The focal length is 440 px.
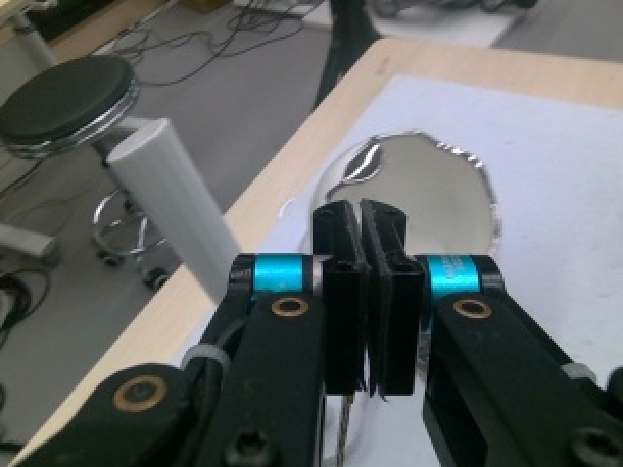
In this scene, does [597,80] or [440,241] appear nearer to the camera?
[440,241]

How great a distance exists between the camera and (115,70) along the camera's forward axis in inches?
39.38

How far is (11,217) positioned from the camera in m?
1.608

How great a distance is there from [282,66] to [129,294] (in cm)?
113.8

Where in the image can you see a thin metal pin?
[342, 437]

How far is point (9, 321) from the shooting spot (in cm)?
129.2

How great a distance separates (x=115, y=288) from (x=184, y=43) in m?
1.423

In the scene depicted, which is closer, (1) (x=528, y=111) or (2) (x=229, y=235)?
(2) (x=229, y=235)

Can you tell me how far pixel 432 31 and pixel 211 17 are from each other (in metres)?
1.190

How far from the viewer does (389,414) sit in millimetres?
308

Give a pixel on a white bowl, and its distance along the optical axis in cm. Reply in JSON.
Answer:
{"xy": [419, 194], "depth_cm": 35.1}

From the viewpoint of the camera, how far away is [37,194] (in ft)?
5.432

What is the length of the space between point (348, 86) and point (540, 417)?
0.584 m

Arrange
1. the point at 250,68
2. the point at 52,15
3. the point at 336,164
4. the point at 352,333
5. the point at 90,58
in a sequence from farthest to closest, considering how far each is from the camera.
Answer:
the point at 52,15 > the point at 250,68 > the point at 90,58 > the point at 336,164 > the point at 352,333

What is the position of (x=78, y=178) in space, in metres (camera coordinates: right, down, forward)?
(-0.874, -0.208, 1.671)

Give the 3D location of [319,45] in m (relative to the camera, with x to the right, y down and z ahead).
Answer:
(0.036, -0.818, 1.927)

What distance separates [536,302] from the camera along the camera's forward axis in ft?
1.104

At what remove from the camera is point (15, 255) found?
57.55 inches

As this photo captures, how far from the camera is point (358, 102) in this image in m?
0.562
